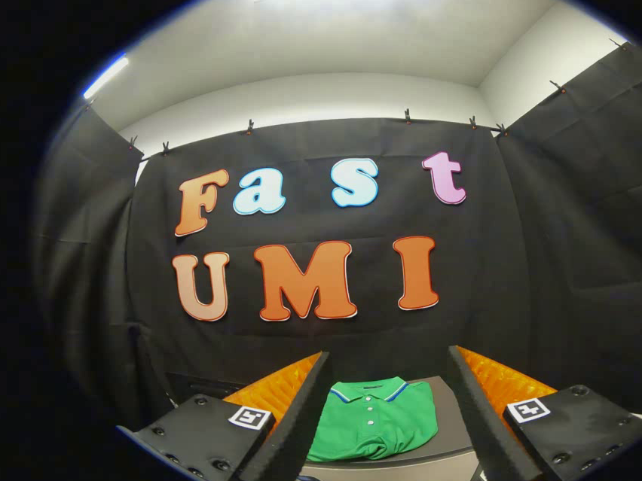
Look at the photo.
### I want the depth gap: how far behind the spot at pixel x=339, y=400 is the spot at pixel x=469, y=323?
About 41.6 cm

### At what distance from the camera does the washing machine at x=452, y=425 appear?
About 25.8 cm

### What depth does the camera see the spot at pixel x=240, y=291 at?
About 93.2 cm

